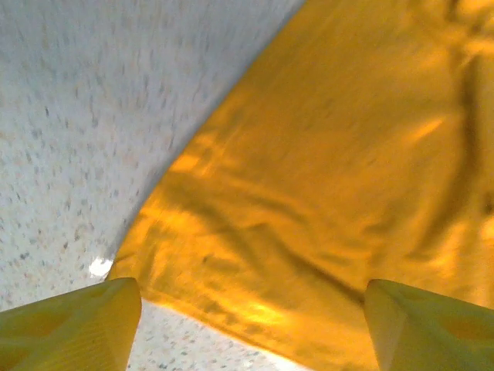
How much approach distance remains between the fingertips and the fabric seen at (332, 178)? Round it.
Answer:
12cm
Which direction, left or right, aligns the end effector with the fabric?
Answer:
right
